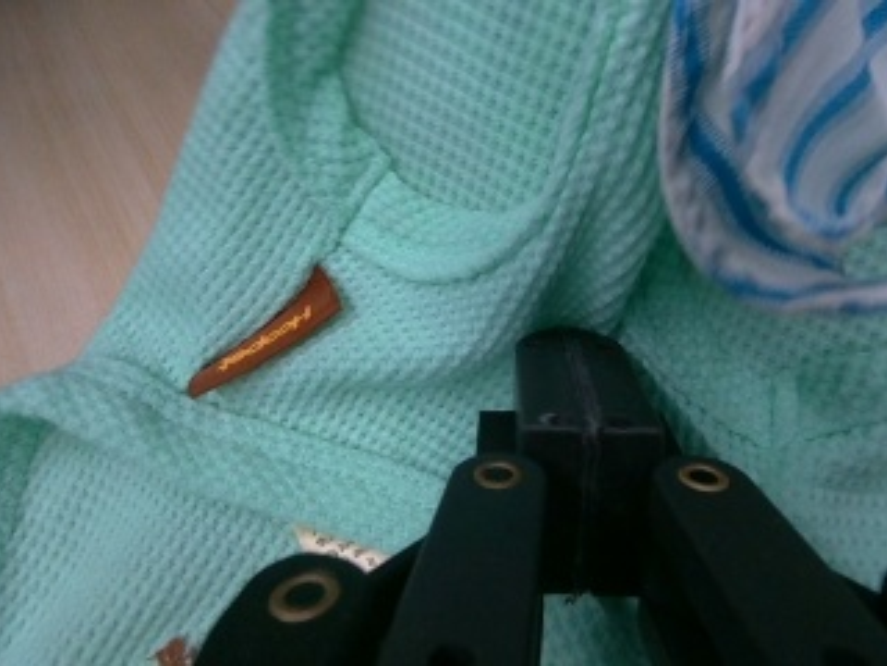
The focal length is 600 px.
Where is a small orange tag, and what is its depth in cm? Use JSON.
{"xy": [261, 334], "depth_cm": 12.7}
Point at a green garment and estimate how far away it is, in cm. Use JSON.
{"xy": [472, 167], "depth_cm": 12.3}
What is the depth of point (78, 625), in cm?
11.0
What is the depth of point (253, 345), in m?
0.126
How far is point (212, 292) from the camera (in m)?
0.132
